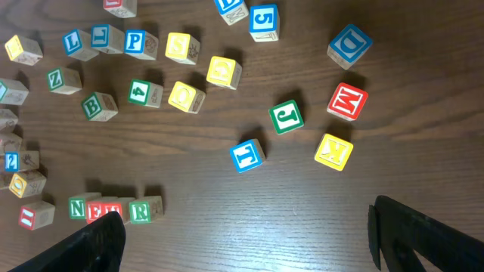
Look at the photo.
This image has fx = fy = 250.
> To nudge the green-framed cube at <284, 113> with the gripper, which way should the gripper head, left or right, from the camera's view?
Right.
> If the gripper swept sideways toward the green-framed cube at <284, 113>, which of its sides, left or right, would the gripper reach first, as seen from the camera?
Left.
